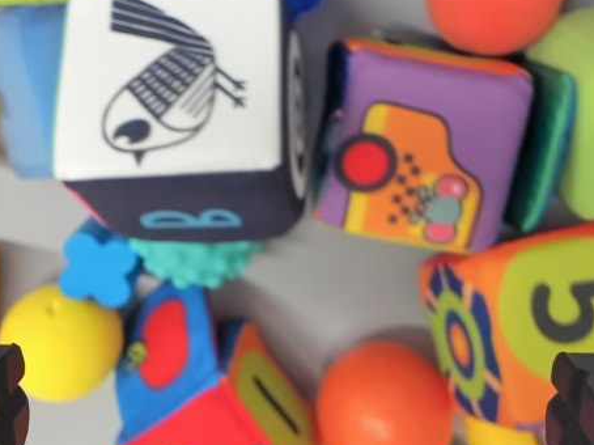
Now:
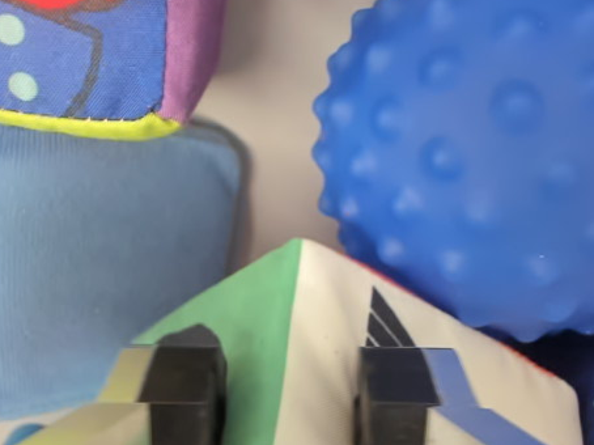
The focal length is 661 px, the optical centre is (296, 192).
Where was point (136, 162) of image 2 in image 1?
hidden
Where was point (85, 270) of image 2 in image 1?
hidden
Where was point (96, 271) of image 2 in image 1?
hidden
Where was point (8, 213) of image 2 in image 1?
[37, 65]
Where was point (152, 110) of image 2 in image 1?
out of view
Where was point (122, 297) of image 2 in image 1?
hidden
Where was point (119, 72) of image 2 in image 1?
out of view
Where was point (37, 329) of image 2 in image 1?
hidden
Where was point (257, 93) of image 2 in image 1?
out of view
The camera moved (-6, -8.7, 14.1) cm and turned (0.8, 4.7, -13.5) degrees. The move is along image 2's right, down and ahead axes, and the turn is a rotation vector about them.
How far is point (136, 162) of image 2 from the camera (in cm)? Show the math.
Match in image 1: hidden, so can't triangulate
Depth ≈ 16.5 cm
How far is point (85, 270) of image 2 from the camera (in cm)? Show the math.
Match in image 1: hidden, so can't triangulate
Depth ≈ 16.3 cm
